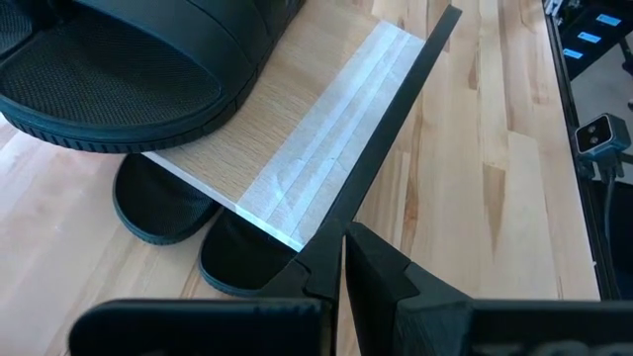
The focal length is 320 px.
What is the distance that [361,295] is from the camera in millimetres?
79

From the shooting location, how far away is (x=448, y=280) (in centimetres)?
31.6

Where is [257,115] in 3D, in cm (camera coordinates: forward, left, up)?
(18.9, 3.6, 3.9)

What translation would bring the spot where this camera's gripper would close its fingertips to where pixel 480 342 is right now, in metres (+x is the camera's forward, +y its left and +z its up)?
(-0.073, -0.008, 0.001)

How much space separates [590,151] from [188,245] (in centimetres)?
48.5

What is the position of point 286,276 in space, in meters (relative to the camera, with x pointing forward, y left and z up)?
(0.065, 0.007, -0.019)

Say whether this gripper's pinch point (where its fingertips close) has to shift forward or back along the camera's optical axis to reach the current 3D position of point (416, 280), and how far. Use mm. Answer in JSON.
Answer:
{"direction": "back", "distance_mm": 45}

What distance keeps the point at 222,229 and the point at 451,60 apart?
404mm

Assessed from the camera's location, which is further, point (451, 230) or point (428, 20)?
point (428, 20)

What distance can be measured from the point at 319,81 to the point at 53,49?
0.14m

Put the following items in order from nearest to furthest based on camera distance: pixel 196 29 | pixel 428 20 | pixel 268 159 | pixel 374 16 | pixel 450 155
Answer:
pixel 196 29 → pixel 268 159 → pixel 374 16 → pixel 450 155 → pixel 428 20

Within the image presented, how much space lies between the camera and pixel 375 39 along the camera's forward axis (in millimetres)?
238

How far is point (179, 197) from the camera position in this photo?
296 mm

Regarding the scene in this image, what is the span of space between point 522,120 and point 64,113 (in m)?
0.50

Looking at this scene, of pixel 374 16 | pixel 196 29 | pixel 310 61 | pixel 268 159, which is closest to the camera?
pixel 196 29

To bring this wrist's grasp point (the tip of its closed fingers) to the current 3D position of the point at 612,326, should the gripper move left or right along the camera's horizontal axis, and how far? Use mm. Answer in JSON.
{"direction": "right", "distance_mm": 23}

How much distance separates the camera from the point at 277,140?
0.18m

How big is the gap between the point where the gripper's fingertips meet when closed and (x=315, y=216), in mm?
59

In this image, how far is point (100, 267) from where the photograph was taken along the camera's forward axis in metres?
0.27

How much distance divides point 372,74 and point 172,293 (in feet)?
0.78

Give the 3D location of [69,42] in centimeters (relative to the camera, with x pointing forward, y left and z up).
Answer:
(16.5, 12.9, 7.2)

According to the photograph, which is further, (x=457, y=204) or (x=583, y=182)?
(x=583, y=182)

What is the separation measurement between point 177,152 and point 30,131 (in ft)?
0.20

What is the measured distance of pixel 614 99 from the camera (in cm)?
188.3

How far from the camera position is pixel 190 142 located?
173 mm

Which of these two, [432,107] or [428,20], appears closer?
[432,107]

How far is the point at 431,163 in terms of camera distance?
37.8 cm
